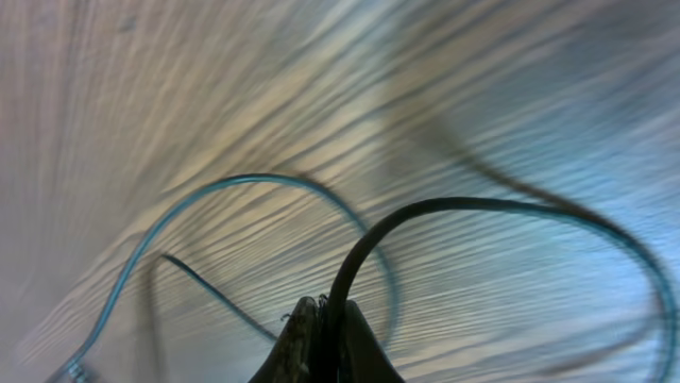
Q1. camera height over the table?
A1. 5.0 in

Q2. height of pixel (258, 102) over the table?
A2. 0.0 in

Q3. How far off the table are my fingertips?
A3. 2.8 in

